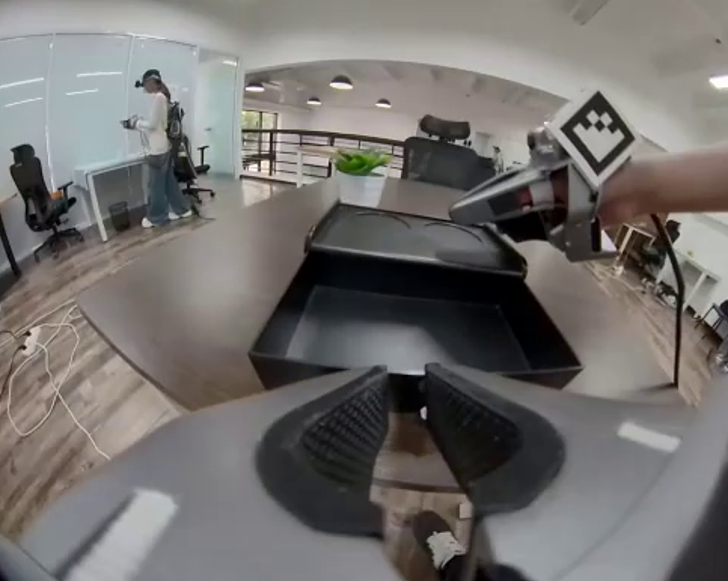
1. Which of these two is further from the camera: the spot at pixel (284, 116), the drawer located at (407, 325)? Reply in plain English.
The spot at pixel (284, 116), it's more distant.
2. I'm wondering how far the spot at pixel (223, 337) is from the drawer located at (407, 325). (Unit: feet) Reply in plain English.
Looks like 0.6 ft.
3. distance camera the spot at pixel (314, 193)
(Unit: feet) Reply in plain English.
Somewhere near 2.0 ft.
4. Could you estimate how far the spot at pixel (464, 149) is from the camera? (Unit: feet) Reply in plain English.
The spot at pixel (464, 149) sits about 4.0 ft away.
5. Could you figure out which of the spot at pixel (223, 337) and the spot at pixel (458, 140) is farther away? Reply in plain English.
I'd go with the spot at pixel (458, 140).
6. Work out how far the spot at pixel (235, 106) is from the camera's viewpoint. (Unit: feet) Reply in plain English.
Around 9.6 ft.
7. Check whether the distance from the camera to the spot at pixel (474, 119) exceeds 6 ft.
Yes
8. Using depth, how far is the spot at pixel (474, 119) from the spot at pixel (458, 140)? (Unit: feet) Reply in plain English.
It's about 10.4 ft.
